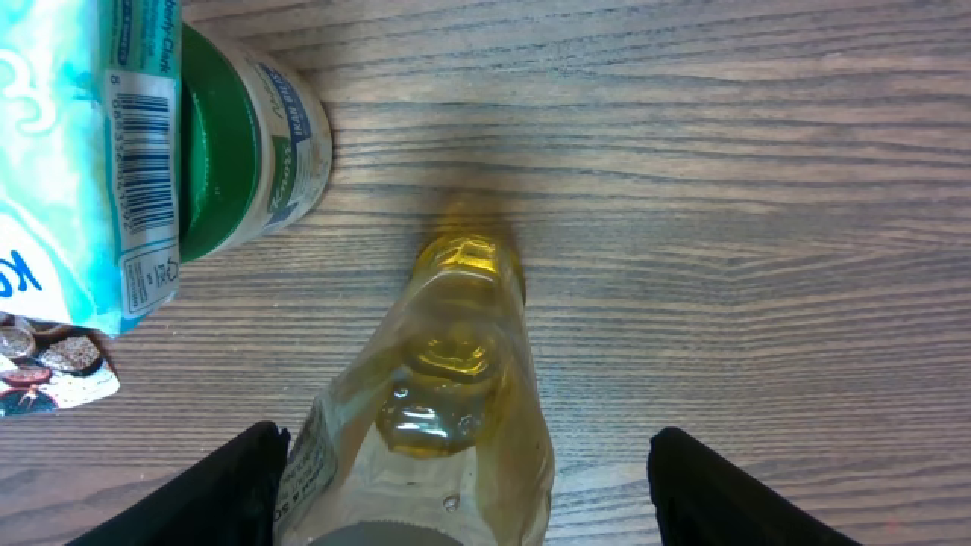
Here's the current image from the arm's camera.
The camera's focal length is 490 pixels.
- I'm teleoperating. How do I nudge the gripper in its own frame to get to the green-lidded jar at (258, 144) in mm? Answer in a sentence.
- In gripper coordinates, the offset from the fingertips to the green-lidded jar at (258, 144) is 58 mm to the left, 48 mm up and 57 mm forward.
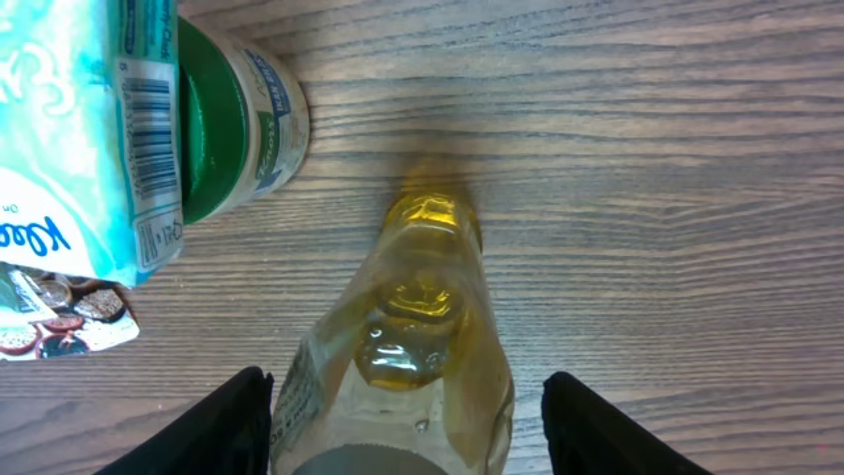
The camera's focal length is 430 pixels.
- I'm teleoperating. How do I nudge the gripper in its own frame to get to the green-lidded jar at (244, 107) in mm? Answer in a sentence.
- In gripper coordinates, the offset from the fingertips to the green-lidded jar at (244, 107) is 52 mm to the left, 53 mm up and 58 mm forward.
